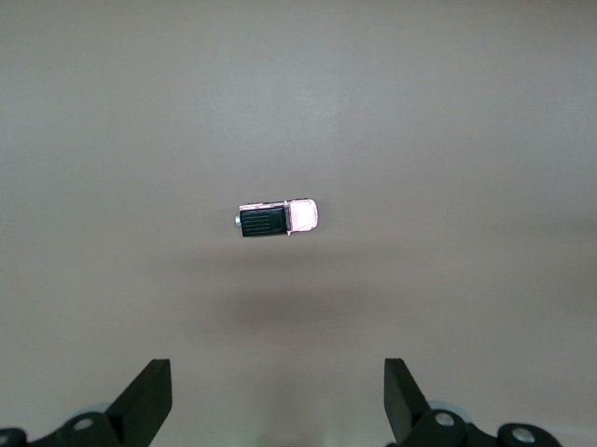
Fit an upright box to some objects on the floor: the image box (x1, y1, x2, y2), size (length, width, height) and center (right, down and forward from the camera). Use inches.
1. pink toy car: [235, 198, 318, 237], [5.0, 2.1, 1.8], [-1.3, -0.4, 23.3] in

